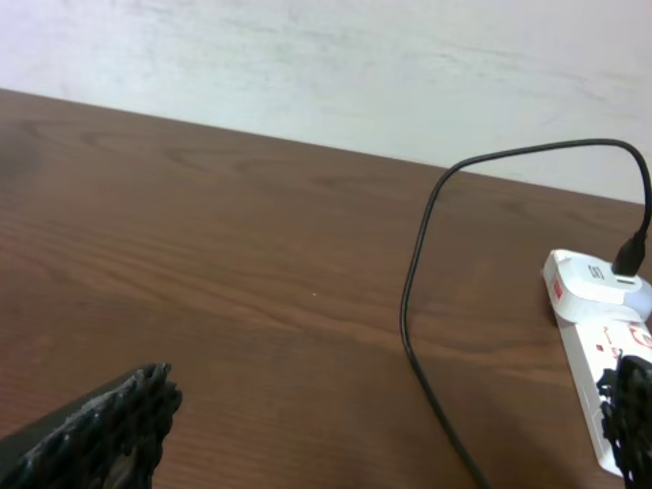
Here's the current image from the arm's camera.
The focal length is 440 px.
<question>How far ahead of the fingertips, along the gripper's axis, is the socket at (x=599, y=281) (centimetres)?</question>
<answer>20.9 centimetres</answer>
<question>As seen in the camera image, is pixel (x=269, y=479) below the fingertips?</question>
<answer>yes</answer>
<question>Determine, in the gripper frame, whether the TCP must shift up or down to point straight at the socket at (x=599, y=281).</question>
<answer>down</answer>
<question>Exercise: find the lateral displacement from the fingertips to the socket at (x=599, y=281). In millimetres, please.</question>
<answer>159 millimetres to the right</answer>
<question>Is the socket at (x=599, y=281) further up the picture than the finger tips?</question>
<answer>yes</answer>
